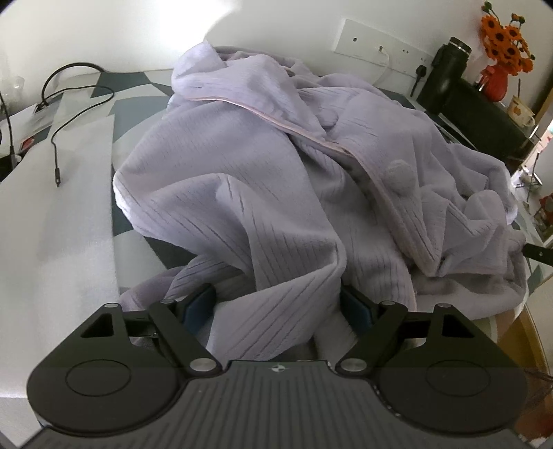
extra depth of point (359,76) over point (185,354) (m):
0.45
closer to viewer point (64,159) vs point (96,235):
point (96,235)
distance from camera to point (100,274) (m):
0.16
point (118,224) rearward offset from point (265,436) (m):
0.16
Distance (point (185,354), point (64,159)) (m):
0.29
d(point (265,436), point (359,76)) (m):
0.66
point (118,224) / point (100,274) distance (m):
0.05
